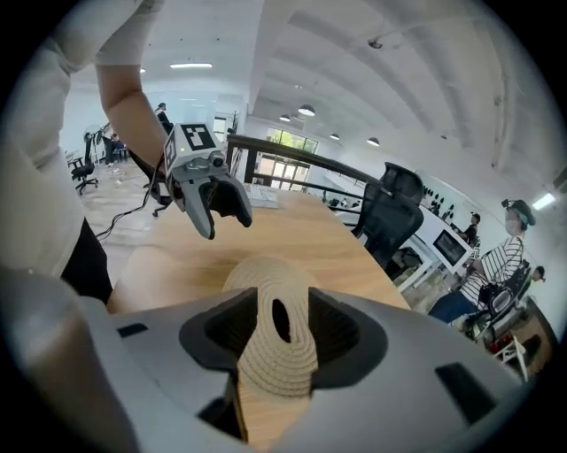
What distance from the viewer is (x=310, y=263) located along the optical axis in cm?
38.4

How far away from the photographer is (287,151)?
860 mm

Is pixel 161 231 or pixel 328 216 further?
pixel 328 216

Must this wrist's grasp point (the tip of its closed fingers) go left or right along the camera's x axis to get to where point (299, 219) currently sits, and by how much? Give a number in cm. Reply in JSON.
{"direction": "right", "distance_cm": 8.3}

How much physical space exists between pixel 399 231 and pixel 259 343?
0.872 m

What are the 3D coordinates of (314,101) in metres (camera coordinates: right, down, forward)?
(1.325, -5.051, 4.277)

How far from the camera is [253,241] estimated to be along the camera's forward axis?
1.306 ft

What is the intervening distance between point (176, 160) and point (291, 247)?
0.364 m

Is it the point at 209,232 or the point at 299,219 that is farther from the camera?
the point at 299,219

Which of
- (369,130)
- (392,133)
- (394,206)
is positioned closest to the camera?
(394,206)

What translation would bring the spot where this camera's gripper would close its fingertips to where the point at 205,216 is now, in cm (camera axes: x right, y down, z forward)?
(-10.1, -6.4, 6.7)

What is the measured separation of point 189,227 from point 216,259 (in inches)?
6.22

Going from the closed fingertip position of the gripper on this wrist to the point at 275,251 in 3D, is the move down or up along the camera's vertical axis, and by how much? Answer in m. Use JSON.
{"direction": "down", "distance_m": 0.028}

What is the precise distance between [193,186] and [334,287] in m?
0.390

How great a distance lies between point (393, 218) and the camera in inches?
26.39

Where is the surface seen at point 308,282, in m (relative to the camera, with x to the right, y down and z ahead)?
(0.067, 0.151, 0.323)

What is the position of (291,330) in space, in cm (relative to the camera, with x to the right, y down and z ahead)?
(1.8, 20.5, 21.7)

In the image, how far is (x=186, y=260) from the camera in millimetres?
272

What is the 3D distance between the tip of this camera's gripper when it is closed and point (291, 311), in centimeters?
19.6

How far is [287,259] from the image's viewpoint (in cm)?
37.1

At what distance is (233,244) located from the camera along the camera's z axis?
1.191 ft

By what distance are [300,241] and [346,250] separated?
7.56 inches

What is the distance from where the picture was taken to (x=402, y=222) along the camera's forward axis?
0.613 meters

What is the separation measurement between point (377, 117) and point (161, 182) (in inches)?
264.47

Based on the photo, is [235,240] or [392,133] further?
[392,133]

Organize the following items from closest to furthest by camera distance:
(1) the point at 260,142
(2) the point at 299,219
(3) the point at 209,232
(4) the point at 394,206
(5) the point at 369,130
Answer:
1. (3) the point at 209,232
2. (2) the point at 299,219
3. (4) the point at 394,206
4. (1) the point at 260,142
5. (5) the point at 369,130

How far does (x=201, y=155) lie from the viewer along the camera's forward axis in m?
0.181
